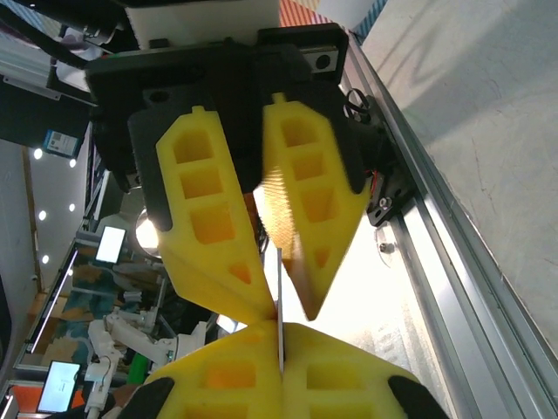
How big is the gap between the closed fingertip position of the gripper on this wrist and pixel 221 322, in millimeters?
673

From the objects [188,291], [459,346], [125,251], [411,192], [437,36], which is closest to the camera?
[188,291]

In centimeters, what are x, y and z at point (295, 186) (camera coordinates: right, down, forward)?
(0.6, -0.7, 9.9)

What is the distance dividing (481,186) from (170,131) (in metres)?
0.27

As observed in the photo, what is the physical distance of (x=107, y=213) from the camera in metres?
0.95

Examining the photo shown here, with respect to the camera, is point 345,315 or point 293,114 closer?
point 293,114

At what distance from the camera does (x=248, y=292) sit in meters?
0.09

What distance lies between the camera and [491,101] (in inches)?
11.58

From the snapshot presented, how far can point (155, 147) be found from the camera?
97 millimetres

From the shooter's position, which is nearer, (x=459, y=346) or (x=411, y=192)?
(x=459, y=346)

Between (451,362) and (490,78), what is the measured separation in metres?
0.24

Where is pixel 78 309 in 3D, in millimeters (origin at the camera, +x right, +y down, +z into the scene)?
(-2221, 1113, 3833)

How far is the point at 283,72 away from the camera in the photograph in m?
0.11

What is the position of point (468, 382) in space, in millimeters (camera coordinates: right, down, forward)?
(142, 126, 249)

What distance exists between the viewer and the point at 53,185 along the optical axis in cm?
409.2

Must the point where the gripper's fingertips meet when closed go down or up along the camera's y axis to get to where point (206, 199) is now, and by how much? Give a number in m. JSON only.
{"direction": "up", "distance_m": 0.038}

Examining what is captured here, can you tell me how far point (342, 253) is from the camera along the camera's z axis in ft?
0.31

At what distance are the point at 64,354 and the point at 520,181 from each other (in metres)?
4.30

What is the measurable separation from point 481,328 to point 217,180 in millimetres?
247

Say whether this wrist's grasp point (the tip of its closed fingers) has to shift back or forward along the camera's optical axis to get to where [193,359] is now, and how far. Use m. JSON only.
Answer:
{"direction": "back", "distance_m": 0.023}

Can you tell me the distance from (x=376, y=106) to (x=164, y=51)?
0.40m

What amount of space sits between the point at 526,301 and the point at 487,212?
0.07 meters

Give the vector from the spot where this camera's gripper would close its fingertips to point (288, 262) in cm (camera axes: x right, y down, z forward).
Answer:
(0.3, -1.8, 2.1)

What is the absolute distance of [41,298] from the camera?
4.30 metres

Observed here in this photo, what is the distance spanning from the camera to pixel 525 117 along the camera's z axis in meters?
0.26

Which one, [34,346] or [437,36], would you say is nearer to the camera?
[437,36]

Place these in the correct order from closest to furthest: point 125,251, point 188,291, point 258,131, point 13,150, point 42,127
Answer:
point 188,291, point 258,131, point 42,127, point 125,251, point 13,150
